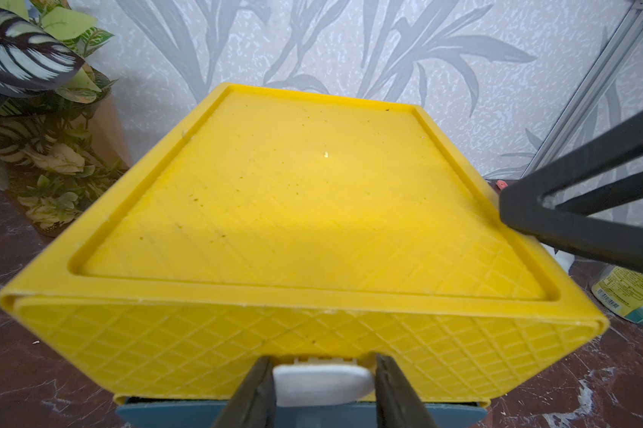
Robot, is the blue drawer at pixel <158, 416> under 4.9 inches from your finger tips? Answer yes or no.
Yes.
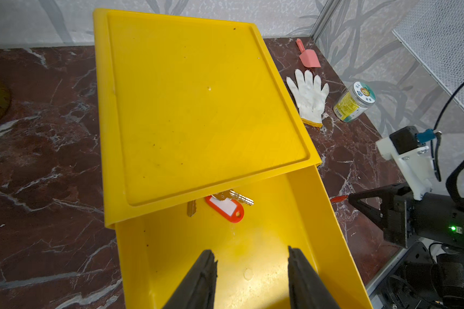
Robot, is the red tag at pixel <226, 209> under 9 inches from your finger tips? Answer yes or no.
Yes.
